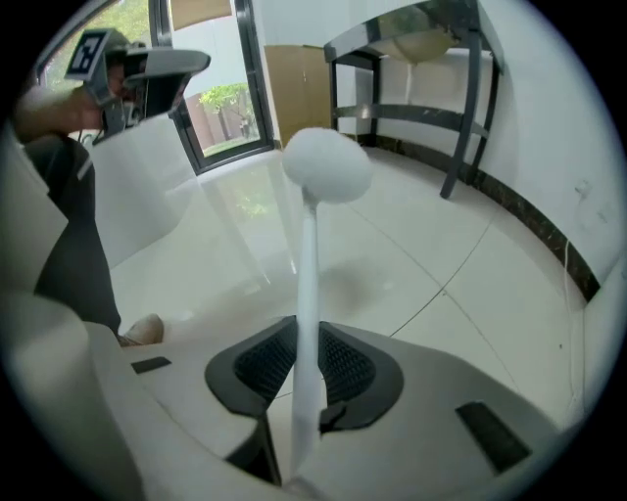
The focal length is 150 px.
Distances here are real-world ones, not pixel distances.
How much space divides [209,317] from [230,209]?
47.0 cm

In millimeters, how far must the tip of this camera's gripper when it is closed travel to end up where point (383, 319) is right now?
210

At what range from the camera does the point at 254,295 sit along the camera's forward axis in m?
0.302

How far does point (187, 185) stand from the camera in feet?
3.455

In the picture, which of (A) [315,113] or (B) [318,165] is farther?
(A) [315,113]

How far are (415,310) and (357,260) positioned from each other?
0.544 ft

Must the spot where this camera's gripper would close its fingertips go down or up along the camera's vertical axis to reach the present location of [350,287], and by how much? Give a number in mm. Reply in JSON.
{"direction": "down", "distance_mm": 34}

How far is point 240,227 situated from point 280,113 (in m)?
1.261

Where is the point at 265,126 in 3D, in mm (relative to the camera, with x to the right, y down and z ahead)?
(-513, -1330, 1358)

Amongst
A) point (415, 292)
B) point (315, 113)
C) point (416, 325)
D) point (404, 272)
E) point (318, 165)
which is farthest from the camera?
point (315, 113)

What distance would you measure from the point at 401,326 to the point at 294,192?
0.613m

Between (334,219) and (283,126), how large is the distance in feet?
4.174

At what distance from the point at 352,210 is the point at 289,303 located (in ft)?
1.186

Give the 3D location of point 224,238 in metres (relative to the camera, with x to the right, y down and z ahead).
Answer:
(-0.291, -0.024, 0.454)

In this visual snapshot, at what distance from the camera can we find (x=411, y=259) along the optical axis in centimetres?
32.5

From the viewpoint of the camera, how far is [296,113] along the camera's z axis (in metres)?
1.105

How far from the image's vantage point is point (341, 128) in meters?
1.313

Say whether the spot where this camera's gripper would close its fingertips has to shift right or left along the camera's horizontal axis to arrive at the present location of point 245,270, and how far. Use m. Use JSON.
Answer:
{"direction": "left", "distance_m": 0.160}

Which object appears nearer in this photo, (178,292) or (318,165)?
(318,165)

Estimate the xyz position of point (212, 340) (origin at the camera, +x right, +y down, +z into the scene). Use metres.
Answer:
(-0.198, 0.188, 0.232)

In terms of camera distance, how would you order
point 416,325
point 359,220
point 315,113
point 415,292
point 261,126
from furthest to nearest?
point 261,126 > point 315,113 > point 359,220 > point 415,292 > point 416,325

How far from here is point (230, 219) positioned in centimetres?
53.3

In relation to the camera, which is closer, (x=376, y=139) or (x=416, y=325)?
(x=416, y=325)

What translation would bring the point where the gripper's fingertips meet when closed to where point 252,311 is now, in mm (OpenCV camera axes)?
(-114, 82, 169)

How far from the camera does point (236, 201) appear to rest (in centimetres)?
64.8

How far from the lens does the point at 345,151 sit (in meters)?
0.127

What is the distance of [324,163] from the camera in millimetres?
133
